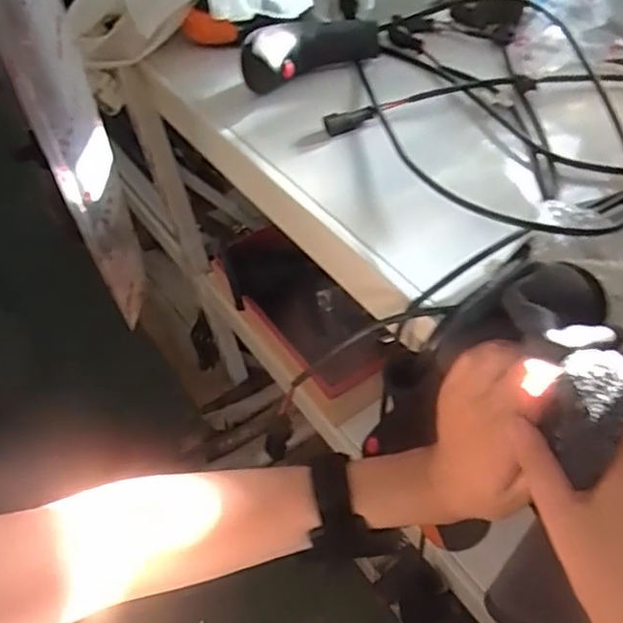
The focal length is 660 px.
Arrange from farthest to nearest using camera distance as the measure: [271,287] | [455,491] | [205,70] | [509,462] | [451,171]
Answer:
[271,287], [205,70], [451,171], [455,491], [509,462]

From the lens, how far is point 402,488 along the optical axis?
1.319 feet

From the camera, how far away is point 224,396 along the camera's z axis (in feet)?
3.862

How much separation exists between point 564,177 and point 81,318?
2066 millimetres

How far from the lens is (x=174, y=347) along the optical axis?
1434 mm

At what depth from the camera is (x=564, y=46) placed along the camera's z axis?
55.3cm

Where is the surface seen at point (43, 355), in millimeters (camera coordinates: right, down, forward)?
(-927, 153, 2334)

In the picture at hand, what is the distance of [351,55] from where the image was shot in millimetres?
618

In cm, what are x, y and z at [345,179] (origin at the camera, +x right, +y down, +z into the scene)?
(2.7, -10.3, 51.5)

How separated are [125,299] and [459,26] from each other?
412 mm

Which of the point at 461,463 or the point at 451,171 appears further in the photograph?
the point at 451,171

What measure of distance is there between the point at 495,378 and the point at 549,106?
29.5 cm

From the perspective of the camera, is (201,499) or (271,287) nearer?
(201,499)

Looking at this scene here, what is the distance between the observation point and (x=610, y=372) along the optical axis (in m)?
0.309

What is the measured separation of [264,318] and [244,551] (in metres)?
0.450

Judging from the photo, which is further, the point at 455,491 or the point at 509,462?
the point at 455,491

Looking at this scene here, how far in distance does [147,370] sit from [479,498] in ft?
6.856

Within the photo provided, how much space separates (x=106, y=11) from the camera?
24.24 inches

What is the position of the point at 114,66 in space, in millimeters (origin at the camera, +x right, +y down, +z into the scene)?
(-184, -230, 635)

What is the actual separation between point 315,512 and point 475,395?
0.123 m

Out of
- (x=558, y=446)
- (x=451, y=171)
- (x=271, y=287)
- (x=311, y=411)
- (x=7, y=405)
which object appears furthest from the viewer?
(x=7, y=405)

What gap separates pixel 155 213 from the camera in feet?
3.578

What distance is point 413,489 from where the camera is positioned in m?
0.400
